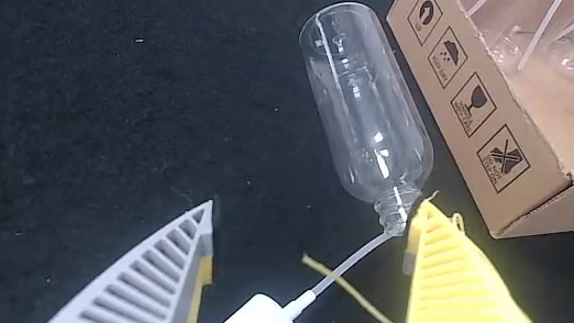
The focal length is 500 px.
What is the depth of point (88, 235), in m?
0.179
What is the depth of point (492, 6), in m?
0.292
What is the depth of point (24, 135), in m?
0.195
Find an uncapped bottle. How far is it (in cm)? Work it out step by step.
Pixel: (365, 121)
Opposite edges: (326, 135), (414, 101)
Apparent size = √((414 − 326)² + (135 − 101)²) = 94 px
Real size ≈ 4.2 cm
Depth = focal length × real size / apparent size = 500 × 4.2 / 94 = 22.3 cm
